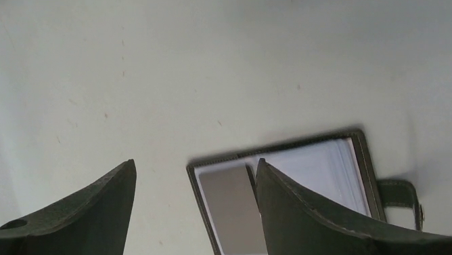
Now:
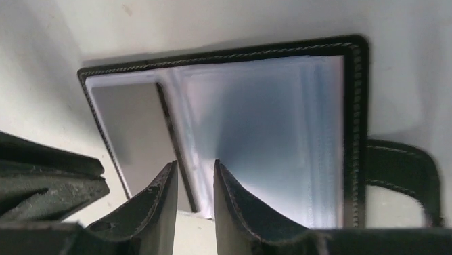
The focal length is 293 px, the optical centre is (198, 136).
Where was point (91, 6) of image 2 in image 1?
[193, 114]
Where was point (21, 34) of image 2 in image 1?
[129, 118]
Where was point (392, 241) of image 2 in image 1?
on the gripper
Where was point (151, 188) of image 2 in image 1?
on the gripper
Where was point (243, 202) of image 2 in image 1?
on the gripper
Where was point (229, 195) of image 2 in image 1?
on the gripper
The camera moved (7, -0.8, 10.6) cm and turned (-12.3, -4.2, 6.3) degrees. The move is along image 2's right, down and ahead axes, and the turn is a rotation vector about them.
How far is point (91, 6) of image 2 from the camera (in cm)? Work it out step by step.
In image 1: (193, 114)
Lens distortion: small
With the camera's turn undone = (193, 114) rotated by (12.3, 4.2, -6.3) degrees = (209, 48)
Parallax in x = 209 - 91 = 118 px
Pixels from centre = 209 - 198 = 11 px
Depth = (focal length * move right - pixels from centre * move ahead) / parallax = (293 * 7 - 11 * 10.6) / 118 = (2051 - 116.6) / 118 = 1934.4 / 118 = 16.4 cm
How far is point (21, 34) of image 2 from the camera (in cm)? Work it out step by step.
In image 1: (129, 118)
Lens distortion: small
With the camera's turn undone = (129, 118) rotated by (12.3, 4.2, -6.3) degrees = (144, 61)
Parallax in x = 144 - 21 = 123 px
Pixels from centre = 144 - 198 = -54 px
Depth = (focal length * move right - pixels from centre * move ahead) / parallax = (293 * 7 - (-54) * 10.6) / 123 = (2051 - (-572.4)) / 123 = 2623.4 / 123 = 21.3 cm
